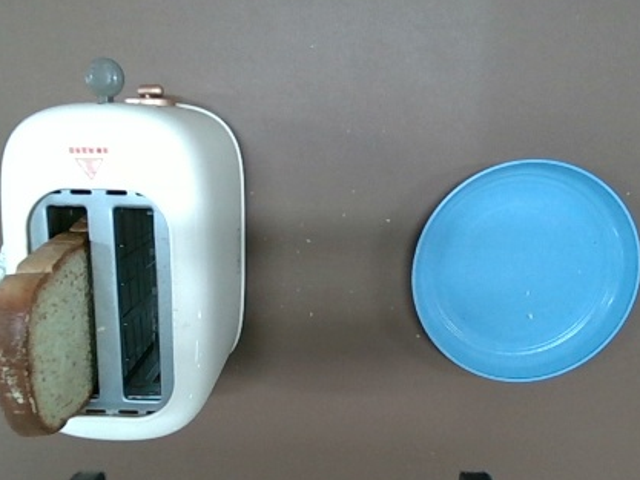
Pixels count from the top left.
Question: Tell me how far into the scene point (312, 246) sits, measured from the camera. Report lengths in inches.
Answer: It's about 21.0 in away.

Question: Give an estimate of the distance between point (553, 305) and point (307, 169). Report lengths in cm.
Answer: It's about 25.2 cm.

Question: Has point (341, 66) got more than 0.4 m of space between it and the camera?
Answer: yes

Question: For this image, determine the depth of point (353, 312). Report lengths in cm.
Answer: Roughly 54.4 cm from the viewpoint.

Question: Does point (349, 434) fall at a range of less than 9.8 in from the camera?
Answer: no

